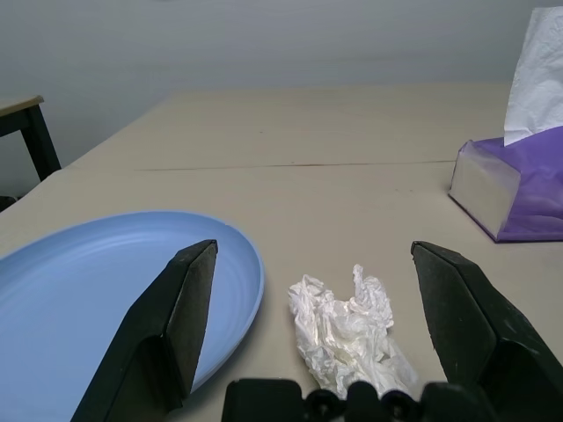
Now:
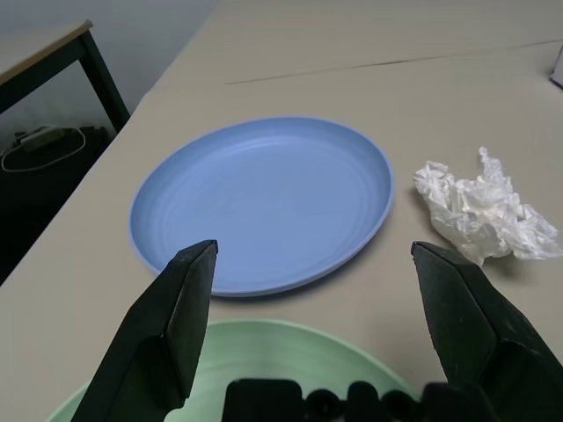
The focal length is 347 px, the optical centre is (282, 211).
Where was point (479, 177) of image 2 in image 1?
[352, 298]
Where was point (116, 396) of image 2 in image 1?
on the gripper
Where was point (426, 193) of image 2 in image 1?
[294, 314]
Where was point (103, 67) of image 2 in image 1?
[47, 140]
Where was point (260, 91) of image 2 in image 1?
[174, 181]
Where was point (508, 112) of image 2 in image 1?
[406, 223]
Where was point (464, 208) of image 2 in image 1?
[327, 338]
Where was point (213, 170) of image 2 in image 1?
[80, 264]
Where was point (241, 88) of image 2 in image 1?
[156, 175]
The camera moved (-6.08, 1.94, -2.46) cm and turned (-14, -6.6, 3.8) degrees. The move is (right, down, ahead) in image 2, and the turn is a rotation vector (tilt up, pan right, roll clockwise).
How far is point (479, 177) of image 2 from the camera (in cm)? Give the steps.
In image 1: (352, 298)
Lens distortion: small
Corrected for the turn = (352, 298) rotated by (14, 6.6, -3.8) degrees = (395, 207)
Parallax in x = 395 − 479 = -84 px
Pixels from centre = 395 − 282 = 113 px
Depth = (focal length × move right − pixels from centre × move ahead) / parallax = (347 × (-6.08) − 113 × (-2.46)) / (-84) = (-2109.76 − (-277.98)) / (-84) = -1831.78 / (-84) = 21.8 cm
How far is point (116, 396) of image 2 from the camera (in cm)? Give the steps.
In image 1: it moves with the camera, so can't triangulate
Estimated depth ≈ 6.1 cm
